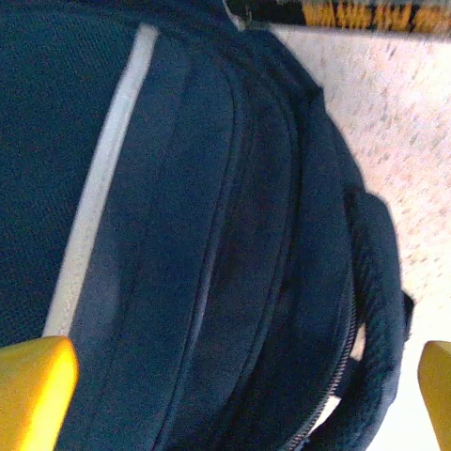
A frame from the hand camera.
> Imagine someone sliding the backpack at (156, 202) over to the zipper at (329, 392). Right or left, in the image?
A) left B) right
B
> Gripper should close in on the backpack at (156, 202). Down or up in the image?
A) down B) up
B
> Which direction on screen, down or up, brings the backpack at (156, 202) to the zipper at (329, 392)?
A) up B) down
B
